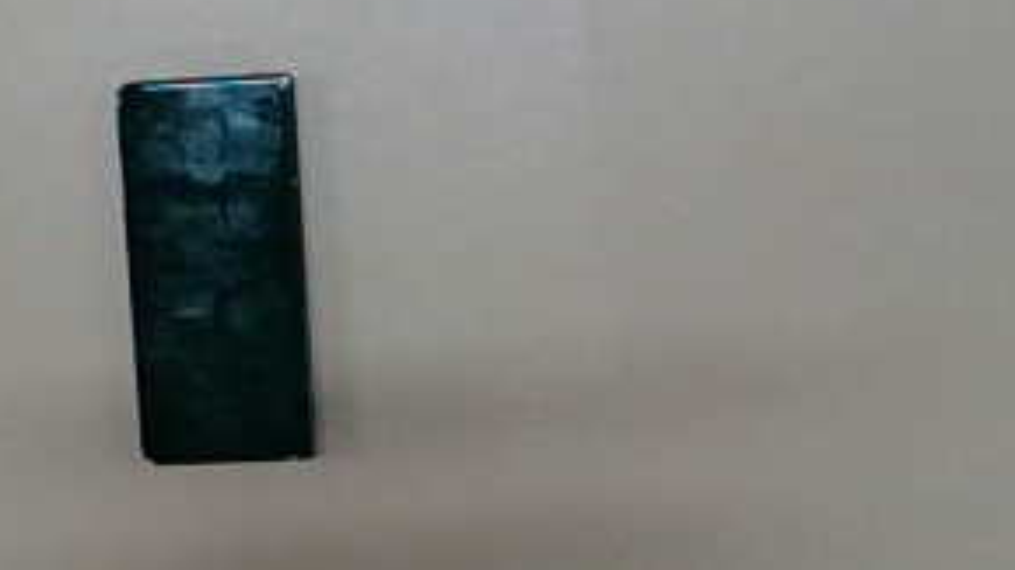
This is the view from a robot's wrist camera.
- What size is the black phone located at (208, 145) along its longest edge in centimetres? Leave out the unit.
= 15.7
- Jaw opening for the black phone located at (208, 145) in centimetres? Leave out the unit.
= 7.0
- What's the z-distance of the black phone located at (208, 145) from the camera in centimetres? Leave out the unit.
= 54.1
